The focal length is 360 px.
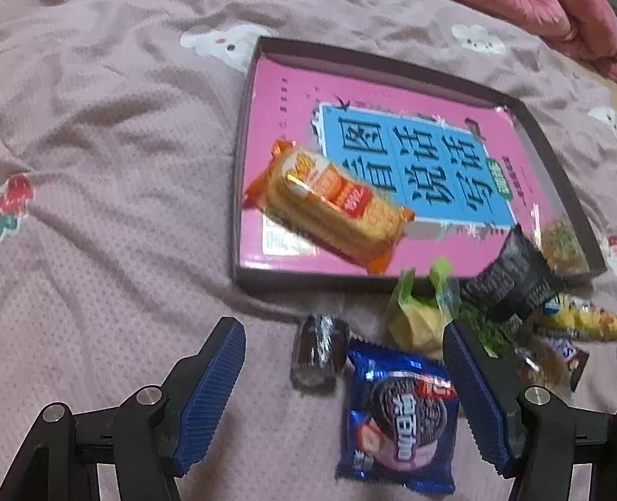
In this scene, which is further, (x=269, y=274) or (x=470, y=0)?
(x=470, y=0)

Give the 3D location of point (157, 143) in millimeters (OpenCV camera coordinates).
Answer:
(-106, -72, 225)

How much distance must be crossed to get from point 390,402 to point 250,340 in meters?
0.075

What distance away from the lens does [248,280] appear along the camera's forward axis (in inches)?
6.95

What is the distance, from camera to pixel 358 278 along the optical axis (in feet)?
0.592

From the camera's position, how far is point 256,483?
0.143 m

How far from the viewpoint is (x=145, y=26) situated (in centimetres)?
27.9

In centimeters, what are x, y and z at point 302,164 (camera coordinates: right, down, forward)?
(-0.4, -5.2, 21.2)

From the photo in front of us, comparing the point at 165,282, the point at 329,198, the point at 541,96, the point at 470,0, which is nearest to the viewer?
the point at 165,282

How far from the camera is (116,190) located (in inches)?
7.99

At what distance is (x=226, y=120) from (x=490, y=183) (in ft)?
0.753

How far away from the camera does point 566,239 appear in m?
0.231

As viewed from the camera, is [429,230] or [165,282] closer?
[165,282]

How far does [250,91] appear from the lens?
258 mm

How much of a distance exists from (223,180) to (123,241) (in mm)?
78

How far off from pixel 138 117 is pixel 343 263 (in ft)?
0.599

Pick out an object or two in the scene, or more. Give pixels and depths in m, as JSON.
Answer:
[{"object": "bed", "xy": [65, 158], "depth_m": 0.205}]

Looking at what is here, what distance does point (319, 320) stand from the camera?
0.582 feet
